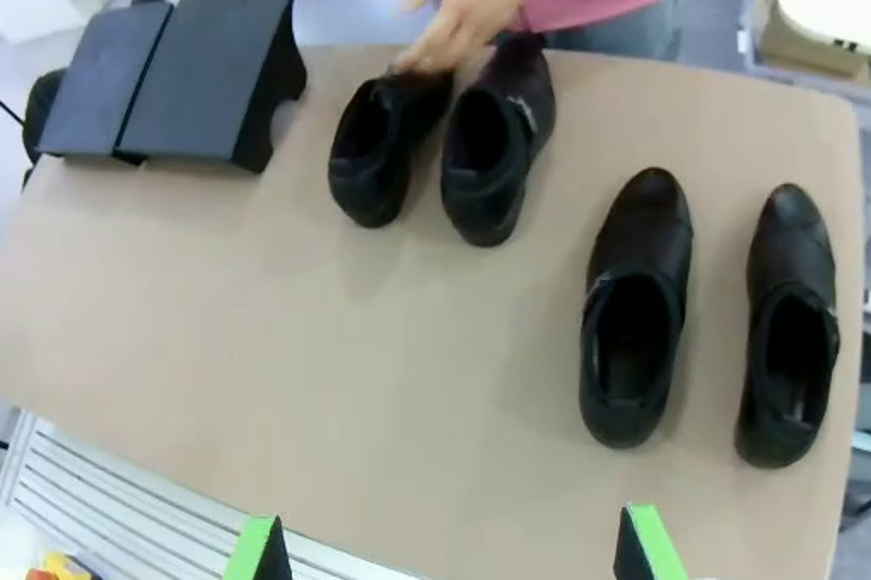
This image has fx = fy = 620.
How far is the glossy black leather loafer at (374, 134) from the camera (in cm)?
62.8
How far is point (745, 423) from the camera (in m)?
0.46
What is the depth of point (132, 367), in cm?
67.7
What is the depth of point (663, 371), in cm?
44.3
